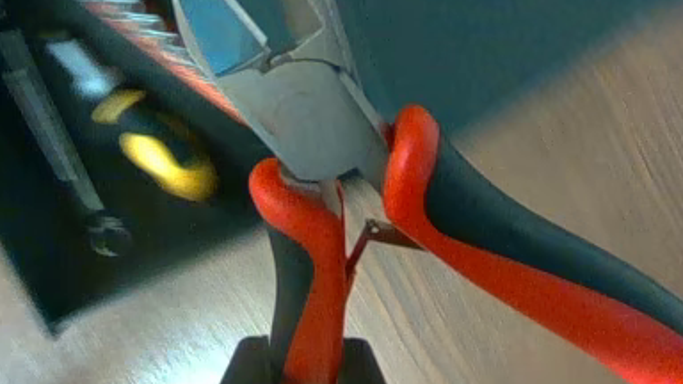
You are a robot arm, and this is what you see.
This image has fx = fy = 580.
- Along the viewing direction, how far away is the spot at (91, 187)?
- 0.326 m
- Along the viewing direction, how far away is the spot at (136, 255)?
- 0.339 m
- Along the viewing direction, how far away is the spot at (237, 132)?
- 0.328 m
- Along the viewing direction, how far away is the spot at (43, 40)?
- 0.306 m
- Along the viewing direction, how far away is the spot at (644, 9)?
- 0.340 m
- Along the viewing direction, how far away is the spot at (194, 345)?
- 0.359 m
